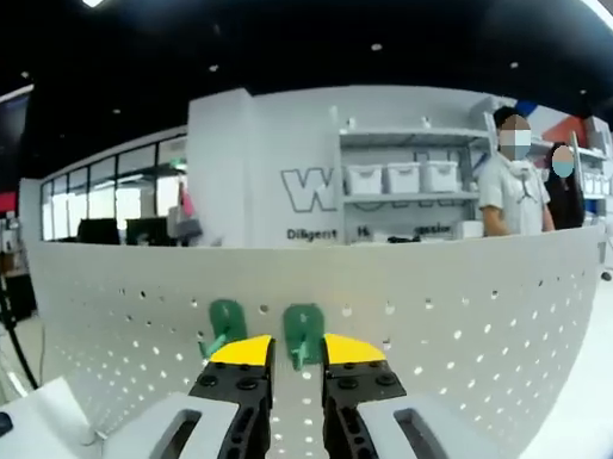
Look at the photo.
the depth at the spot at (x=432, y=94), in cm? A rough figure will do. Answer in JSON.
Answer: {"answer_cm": 238}
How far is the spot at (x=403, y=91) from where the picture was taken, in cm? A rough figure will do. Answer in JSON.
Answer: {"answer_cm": 244}
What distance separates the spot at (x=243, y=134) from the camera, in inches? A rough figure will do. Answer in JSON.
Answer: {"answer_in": 101}
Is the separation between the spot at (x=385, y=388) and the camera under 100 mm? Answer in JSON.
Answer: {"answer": true}
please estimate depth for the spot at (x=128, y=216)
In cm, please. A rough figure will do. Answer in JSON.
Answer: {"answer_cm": 352}
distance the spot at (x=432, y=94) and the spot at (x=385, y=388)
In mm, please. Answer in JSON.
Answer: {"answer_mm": 3170}
